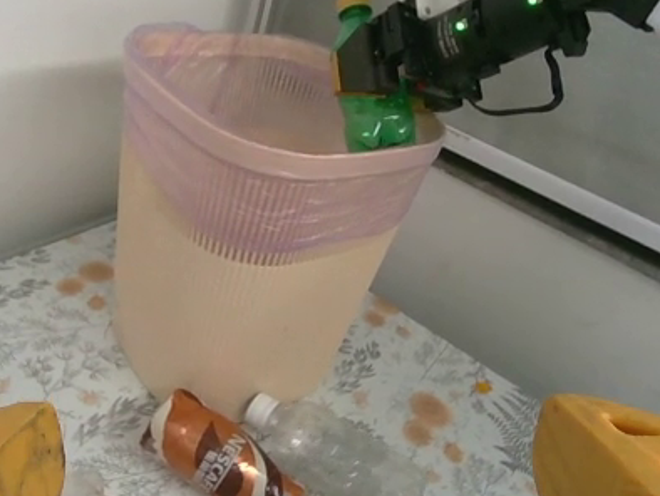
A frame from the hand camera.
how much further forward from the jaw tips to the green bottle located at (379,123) approximately 43.0 centimetres
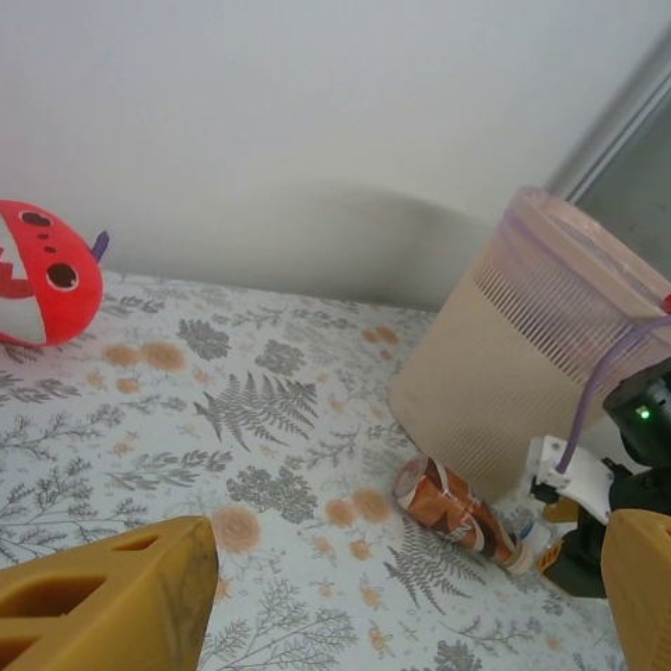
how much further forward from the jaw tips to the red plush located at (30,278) approximately 31.8 centimetres
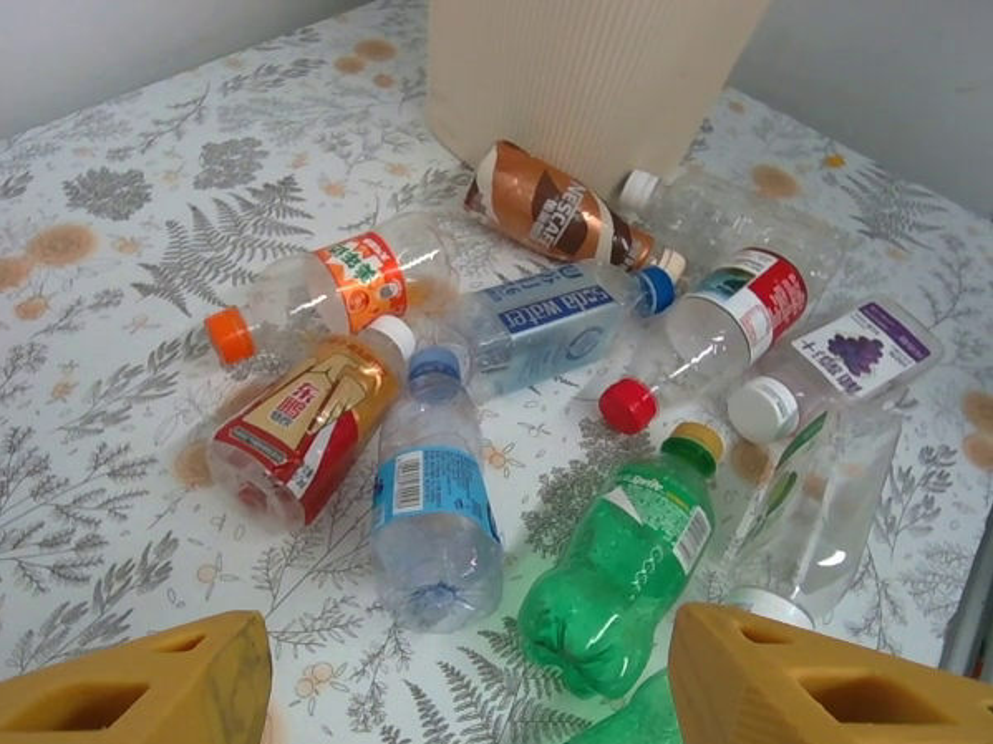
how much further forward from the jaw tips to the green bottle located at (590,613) approximately 15.2 centimetres
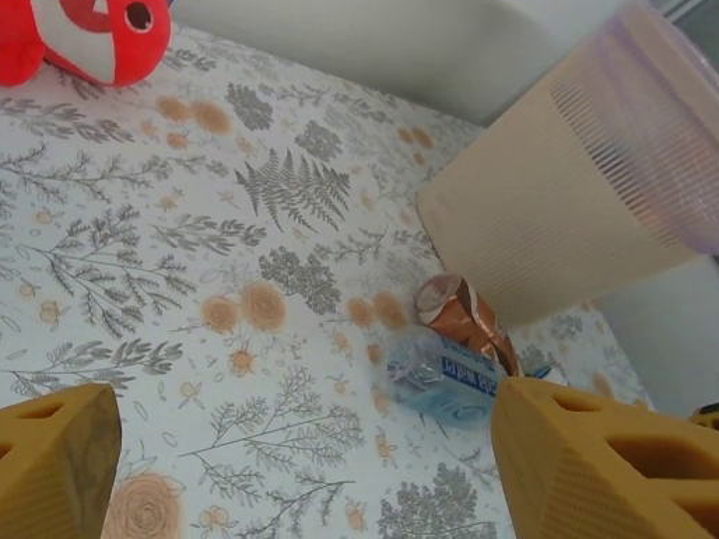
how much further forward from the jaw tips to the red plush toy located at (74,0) approximately 34.2 centimetres
